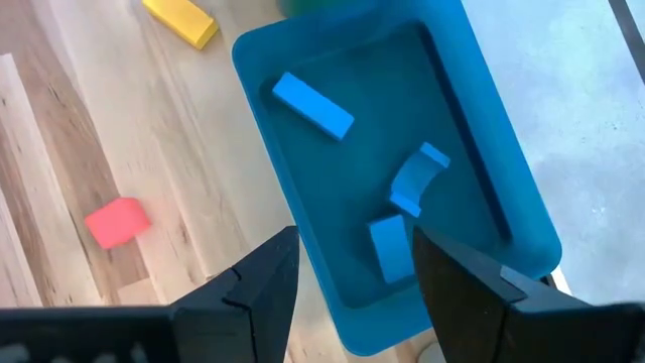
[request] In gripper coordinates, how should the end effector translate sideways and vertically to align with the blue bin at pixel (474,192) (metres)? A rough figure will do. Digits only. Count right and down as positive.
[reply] (0.13, 0.06)
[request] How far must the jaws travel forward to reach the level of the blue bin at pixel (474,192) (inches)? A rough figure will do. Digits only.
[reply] 8
